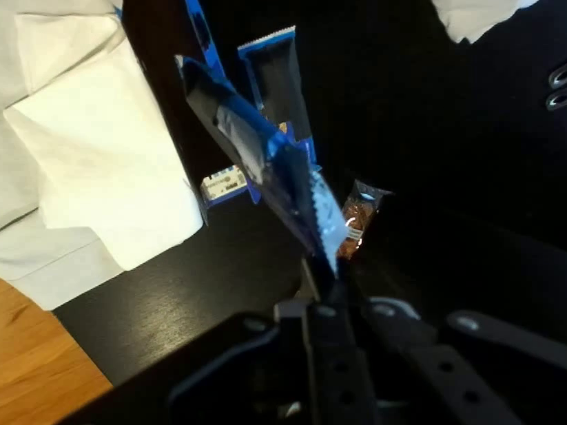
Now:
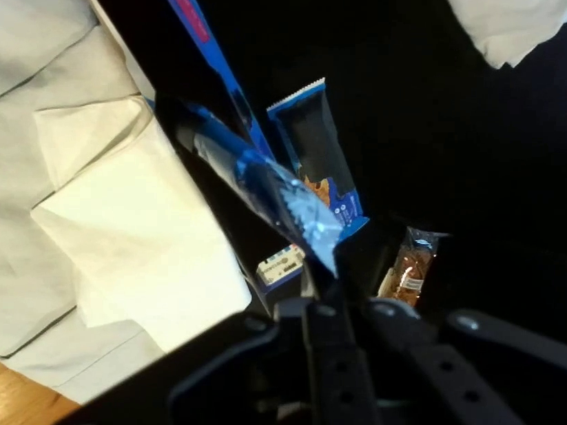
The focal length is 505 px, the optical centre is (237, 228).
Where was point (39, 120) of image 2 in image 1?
[20, 24]
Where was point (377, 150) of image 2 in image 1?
[336, 103]
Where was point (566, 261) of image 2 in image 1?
[490, 229]
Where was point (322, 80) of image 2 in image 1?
[293, 28]
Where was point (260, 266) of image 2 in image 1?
[205, 181]
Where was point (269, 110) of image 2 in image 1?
[239, 49]
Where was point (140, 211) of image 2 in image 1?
[107, 125]
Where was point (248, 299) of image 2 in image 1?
[199, 224]
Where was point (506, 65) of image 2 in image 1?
[464, 40]
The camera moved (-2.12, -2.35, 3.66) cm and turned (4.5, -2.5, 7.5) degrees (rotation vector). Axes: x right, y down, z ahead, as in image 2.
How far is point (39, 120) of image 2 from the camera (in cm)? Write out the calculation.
In image 1: (20, 24)
Lens distortion: small
Without the rotation = (20, 24) rotated by (-4.5, 2.5, -7.5) degrees = (30, 99)
Disparity in y = 99 - 120 = -21 px
Pixels from centre = 99 - 228 = -129 px
Depth = (focal length · move down - pixels from centre · move ahead) / disparity = (505 · (-2.35) - (-129) · 3.66) / (-21) = (-1186.75 - (-472.14)) / (-21) = -714.61 / (-21) = 34.0 cm
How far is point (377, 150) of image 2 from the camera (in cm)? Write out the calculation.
In image 1: (336, 103)
Lens distortion: small
Without the rotation = (336, 103) rotated by (-4.5, 2.5, -7.5) degrees = (343, 130)
Disparity in x = 343 - 377 = -34 px
Pixels from centre = 343 - 237 = 106 px
Depth = (focal length · move right - pixels from centre · move ahead) / disparity = (505 · (-2.12) - 106 · 3.66) / (-34) = (-1070.6 - 387.96) / (-34) = -1458.56 / (-34) = 42.9 cm
